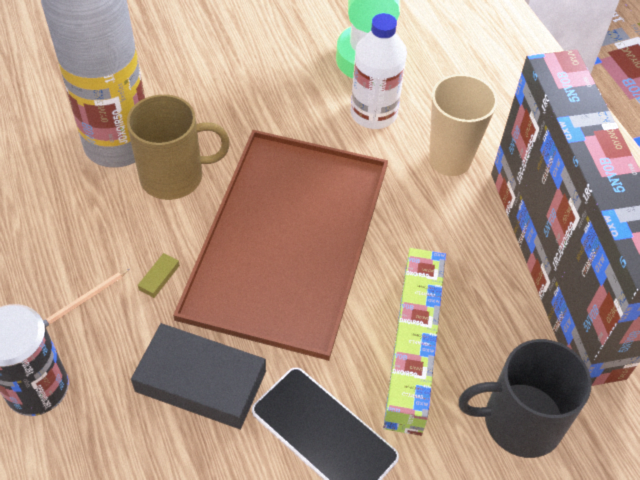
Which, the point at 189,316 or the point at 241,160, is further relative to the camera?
the point at 241,160

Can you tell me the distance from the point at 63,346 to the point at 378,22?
51.7 cm

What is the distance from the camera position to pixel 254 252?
1.030 metres

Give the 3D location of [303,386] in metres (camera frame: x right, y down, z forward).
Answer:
(-0.017, 0.154, 0.928)

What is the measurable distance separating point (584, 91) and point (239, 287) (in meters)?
0.431

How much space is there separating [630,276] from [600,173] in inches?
4.63

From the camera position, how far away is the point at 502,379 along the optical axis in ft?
2.781

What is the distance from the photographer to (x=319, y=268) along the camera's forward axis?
3.345 ft

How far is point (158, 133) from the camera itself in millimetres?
1082

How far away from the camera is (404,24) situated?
126.7cm

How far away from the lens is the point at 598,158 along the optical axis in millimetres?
865

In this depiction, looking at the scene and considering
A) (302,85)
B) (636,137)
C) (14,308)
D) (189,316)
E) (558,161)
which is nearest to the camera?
(14,308)

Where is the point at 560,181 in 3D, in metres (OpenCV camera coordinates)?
(0.248, -0.060, 0.907)

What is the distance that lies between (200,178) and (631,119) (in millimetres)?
1608

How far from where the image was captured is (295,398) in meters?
0.920

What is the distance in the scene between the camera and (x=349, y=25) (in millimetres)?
1262

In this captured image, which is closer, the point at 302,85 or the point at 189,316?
the point at 189,316

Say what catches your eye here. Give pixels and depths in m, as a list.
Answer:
- tray (284,245): 1.037 m
- phone (323,430): 0.901 m
